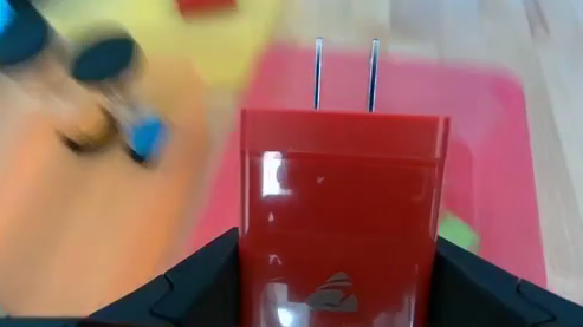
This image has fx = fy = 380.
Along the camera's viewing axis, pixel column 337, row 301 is 8.5 cm out.
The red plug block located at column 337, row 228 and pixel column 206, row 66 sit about 32.0 cm from each other.
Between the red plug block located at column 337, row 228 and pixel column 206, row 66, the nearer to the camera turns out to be the red plug block located at column 337, row 228.
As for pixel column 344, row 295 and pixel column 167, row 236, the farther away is pixel column 167, row 236.
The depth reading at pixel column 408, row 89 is 29.5 cm.
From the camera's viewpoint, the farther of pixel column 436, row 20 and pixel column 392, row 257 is pixel column 436, row 20.
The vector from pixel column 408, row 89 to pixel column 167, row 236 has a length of 21.2 cm.
